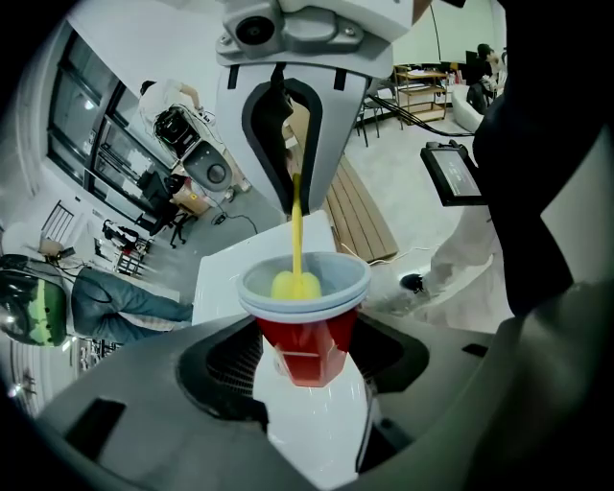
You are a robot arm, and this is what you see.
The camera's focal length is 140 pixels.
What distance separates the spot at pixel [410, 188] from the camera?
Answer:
The spot at pixel [410, 188] sits about 1.091 metres away.
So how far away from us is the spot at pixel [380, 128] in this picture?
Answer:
The spot at pixel [380, 128] sits about 1.647 metres away.
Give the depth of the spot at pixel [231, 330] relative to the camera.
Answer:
It's about 0.057 metres away.
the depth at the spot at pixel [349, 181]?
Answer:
Estimated at 1.255 metres.
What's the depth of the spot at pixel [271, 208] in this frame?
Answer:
1.222 metres.
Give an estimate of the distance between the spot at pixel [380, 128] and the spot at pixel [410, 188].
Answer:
Looks like 1.328 metres.
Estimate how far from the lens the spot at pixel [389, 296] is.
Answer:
Roughly 0.811 metres from the viewpoint.
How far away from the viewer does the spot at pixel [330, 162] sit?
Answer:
Roughly 0.089 metres from the viewpoint.
